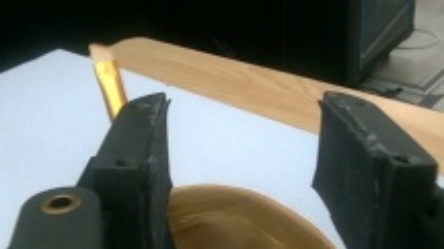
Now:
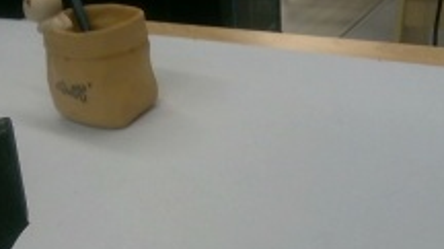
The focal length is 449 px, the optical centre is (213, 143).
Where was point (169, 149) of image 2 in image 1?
out of view
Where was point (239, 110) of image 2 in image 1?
out of view
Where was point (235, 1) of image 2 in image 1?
out of view
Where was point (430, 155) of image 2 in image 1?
out of view
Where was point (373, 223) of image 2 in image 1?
out of view
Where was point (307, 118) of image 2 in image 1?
out of view
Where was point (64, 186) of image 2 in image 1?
out of view
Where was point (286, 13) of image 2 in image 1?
out of view
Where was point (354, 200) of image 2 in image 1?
out of view
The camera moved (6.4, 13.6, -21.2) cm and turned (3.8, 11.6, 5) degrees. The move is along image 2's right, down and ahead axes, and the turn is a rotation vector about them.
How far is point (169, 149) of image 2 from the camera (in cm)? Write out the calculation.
Same point in image 1: out of view, so can't triangulate
Depth ≈ 31.1 cm
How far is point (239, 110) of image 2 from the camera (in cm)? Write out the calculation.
Same point in image 1: out of view, so can't triangulate
Depth ≈ 35.0 cm
